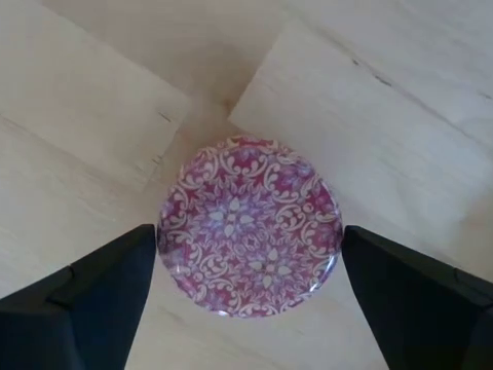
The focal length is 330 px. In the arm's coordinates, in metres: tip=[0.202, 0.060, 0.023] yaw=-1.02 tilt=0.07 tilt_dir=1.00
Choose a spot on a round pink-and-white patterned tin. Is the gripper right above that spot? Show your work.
Round pink-and-white patterned tin: pixel (250, 226)
Going straight down, the gripper lands at: (253, 239)
Error right in the picture ≈ -0.001 m
Error up in the picture ≈ 0.009 m
Picture right, in the arm's axes = (cos(yaw), sin(yaw)) = (cos(-1.02), sin(-1.02)) = (0.523, -0.852)
Picture up, in the arm's axes = (-sin(yaw), cos(yaw)) = (0.852, 0.523)
Move = error right × picture right + error up × picture up = -0.001 × (0.523, -0.852) + 0.009 × (0.852, 0.523) = (0.007, 0.006) m
Goal = tip + move = (0.202, 0.060) + (0.007, 0.006) = (0.209, 0.066) m
Distance to move = √(0.007² + 0.006²) = 0.009 m
Lined up (within 0.02 m)? 0.009 < 0.02, so yes
